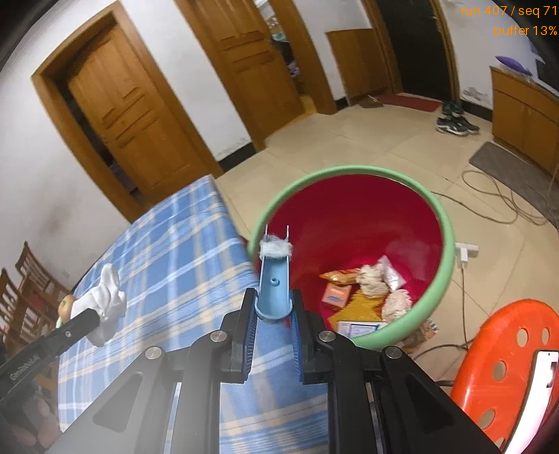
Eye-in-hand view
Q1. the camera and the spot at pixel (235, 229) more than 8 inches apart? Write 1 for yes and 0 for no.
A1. 1

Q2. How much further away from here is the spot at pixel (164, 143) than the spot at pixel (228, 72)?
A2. 12.7 inches

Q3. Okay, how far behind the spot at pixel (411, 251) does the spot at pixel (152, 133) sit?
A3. 49.8 inches

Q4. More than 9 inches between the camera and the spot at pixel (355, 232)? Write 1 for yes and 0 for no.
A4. 1

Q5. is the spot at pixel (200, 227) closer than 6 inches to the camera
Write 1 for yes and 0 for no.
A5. 0

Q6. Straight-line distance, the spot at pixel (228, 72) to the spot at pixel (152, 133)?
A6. 33.8 inches

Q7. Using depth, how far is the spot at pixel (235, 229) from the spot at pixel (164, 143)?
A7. 74.6 inches

